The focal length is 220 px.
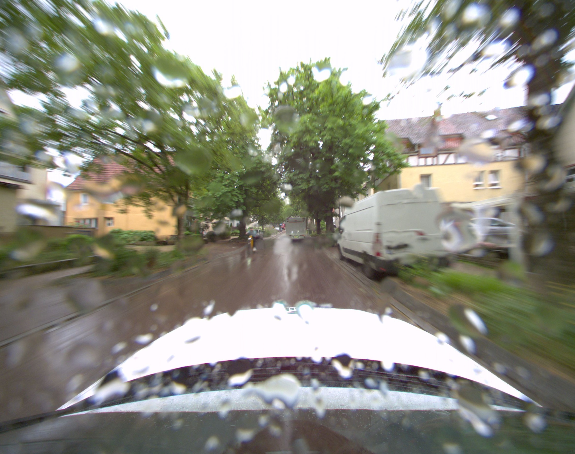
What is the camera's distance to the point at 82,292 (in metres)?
5.26

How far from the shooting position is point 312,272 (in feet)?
23.7

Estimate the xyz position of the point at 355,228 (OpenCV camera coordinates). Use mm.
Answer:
(2190, 105, 7362)

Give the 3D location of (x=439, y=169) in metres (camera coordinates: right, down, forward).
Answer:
(10.98, -4.12, 15.98)

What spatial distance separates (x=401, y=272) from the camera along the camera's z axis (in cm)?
509

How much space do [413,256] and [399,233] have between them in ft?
2.13

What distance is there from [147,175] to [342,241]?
35.8 ft

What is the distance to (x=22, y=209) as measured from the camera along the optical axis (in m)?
9.86

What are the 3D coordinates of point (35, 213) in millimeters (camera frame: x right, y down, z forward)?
(-16002, -760, 13434)

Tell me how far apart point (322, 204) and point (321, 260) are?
11585 mm

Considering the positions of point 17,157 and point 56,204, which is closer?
point 17,157

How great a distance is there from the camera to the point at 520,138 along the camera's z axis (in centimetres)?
296

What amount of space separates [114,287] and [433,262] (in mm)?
8674

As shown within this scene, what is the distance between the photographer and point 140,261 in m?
7.51

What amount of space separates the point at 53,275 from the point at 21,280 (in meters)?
0.65

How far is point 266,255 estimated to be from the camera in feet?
40.0

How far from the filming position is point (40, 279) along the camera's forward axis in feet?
21.3

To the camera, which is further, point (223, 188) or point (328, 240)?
point (223, 188)

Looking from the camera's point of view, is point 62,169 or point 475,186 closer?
point 62,169

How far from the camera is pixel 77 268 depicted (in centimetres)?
819

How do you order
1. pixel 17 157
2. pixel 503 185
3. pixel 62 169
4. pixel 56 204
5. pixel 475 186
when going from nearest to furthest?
1. pixel 17 157
2. pixel 62 169
3. pixel 56 204
4. pixel 503 185
5. pixel 475 186

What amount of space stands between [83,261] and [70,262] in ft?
1.57

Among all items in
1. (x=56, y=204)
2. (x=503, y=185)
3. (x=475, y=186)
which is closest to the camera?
(x=56, y=204)
